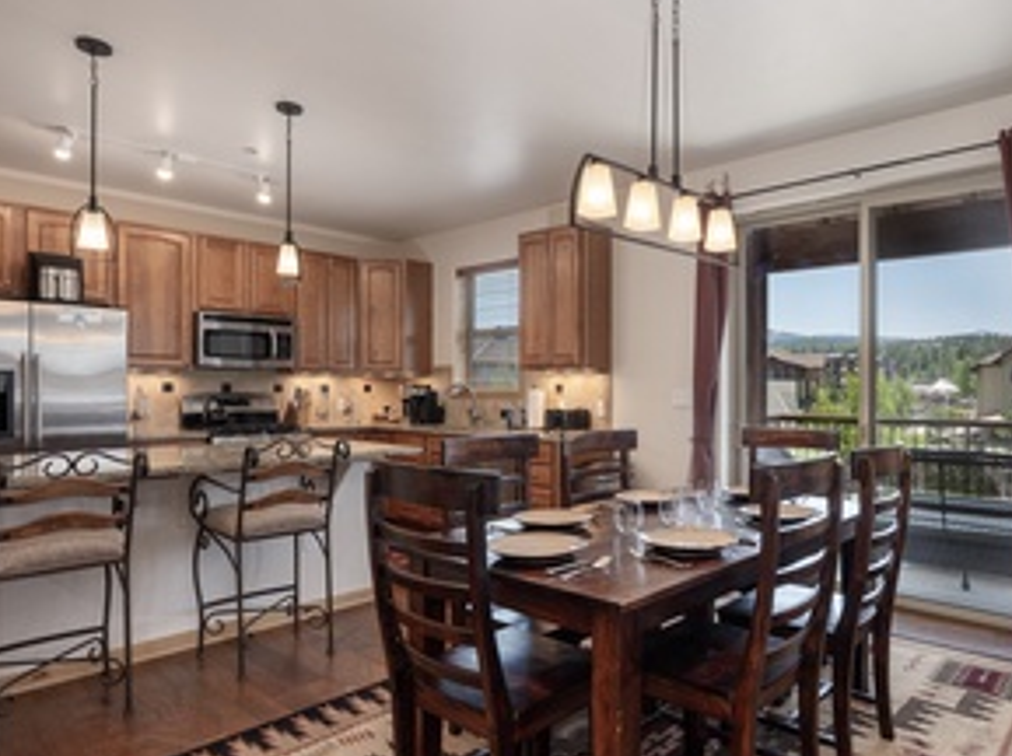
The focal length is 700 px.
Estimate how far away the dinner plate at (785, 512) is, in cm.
247.8
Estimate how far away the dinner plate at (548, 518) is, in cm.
232.7
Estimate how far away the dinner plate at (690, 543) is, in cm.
197.3
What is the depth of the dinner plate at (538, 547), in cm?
193.4
